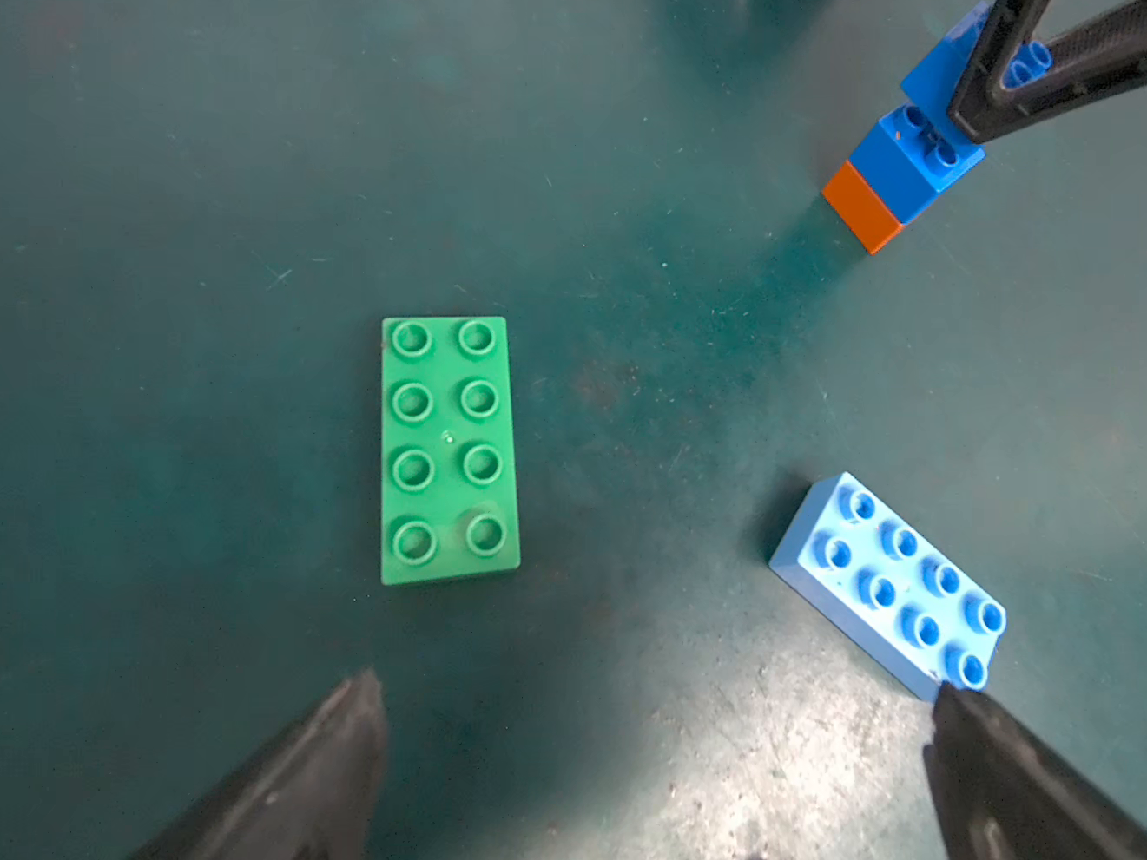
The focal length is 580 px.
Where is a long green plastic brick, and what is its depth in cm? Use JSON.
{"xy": [451, 449], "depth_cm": 14.6}
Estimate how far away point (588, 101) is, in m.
0.211
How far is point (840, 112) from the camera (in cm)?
24.5
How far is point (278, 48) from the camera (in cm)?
18.5
